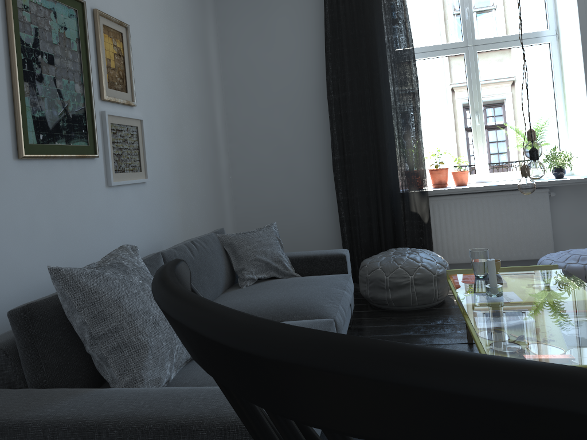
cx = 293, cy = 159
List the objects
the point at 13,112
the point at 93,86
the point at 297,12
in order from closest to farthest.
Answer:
the point at 13,112, the point at 93,86, the point at 297,12

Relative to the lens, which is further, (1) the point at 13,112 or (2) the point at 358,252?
(2) the point at 358,252

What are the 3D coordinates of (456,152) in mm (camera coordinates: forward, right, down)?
(4839, 1563, -74)

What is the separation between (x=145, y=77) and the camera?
3.26 m

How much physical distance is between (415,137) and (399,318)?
1592 millimetres

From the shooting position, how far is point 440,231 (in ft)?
14.5

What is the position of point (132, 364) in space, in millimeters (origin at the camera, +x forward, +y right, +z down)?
(1555, -497, 630)

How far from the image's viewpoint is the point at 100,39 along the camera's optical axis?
8.94ft

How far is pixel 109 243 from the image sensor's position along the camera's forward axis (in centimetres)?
268

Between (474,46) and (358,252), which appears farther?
(474,46)

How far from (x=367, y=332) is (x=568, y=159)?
96.0 inches

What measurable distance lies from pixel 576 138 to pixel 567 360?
510cm

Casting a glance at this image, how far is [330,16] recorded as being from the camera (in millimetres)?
4445

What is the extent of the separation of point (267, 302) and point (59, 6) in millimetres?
1797

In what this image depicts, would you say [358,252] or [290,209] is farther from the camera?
[290,209]

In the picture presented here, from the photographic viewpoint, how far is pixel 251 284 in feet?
10.1

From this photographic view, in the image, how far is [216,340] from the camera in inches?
9.6

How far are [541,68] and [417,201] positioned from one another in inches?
69.9

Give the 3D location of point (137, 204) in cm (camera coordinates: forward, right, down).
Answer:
(301, -93, 27)

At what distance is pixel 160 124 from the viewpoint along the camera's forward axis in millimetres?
3411

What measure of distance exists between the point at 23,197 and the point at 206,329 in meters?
2.13

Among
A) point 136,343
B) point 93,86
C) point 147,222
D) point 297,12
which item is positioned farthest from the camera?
point 297,12

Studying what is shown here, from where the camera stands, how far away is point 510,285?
805 cm
